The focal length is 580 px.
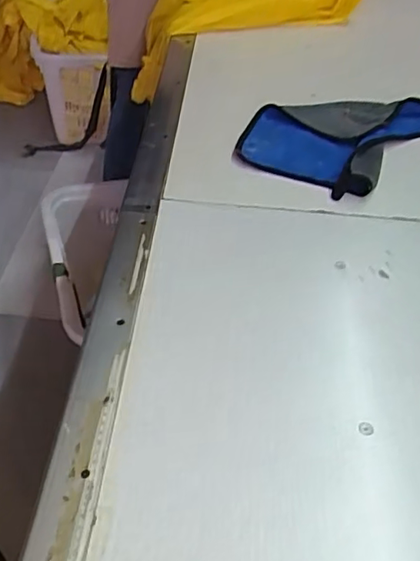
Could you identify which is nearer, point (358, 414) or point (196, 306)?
point (358, 414)

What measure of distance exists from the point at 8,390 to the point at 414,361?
139.6 cm

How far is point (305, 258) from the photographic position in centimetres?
76.4

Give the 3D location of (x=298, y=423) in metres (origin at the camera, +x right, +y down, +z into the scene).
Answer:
(0.088, 0.143, 0.580)

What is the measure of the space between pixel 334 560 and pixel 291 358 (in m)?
0.222

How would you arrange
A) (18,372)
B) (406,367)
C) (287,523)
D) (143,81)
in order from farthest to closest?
(18,372) > (143,81) > (406,367) > (287,523)

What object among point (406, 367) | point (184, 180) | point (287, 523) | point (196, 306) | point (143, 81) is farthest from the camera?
point (143, 81)

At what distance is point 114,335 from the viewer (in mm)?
646

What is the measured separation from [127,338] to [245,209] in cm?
30.5

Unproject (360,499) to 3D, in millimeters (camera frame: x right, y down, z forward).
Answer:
(134, 194, 511)

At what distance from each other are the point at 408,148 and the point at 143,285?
1.952 ft

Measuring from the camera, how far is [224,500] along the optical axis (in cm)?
51.6

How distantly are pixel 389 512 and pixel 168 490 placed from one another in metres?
0.195

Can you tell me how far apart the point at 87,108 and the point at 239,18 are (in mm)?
1467

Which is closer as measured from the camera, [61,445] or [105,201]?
[61,445]

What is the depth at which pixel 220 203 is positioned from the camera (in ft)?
2.829

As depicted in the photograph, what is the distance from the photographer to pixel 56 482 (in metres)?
0.495

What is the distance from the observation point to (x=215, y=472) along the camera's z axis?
0.541 metres

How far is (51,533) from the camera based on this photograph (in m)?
0.464

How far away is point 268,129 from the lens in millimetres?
1050

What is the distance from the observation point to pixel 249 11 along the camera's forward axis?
1488 mm

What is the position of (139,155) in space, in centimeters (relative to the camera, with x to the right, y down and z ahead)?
(-11.5, -20.5, 96.9)

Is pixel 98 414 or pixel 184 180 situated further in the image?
pixel 184 180
